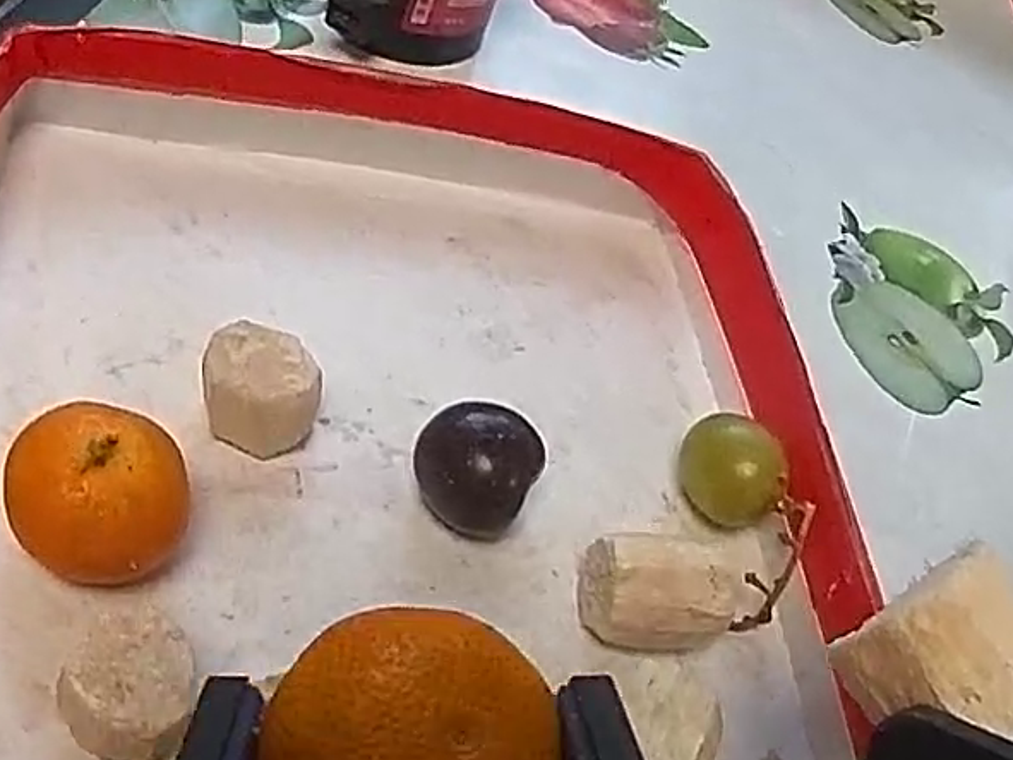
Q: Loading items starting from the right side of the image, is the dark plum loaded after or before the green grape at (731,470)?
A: After.
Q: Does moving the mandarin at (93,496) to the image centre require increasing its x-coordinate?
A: Yes.
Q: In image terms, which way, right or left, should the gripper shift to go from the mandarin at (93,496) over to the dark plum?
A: Right.
